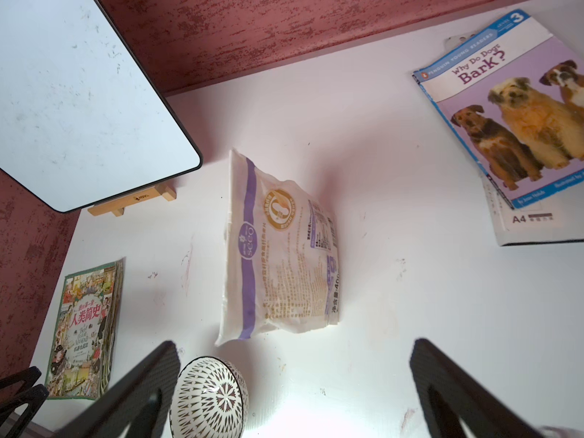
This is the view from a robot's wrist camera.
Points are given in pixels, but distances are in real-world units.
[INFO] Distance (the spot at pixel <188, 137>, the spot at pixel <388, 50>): 38 centimeters.
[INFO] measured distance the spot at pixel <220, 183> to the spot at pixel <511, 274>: 46 centimeters.
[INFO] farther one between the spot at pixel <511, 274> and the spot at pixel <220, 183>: The spot at pixel <220, 183>.
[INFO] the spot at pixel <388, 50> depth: 44 centimeters.
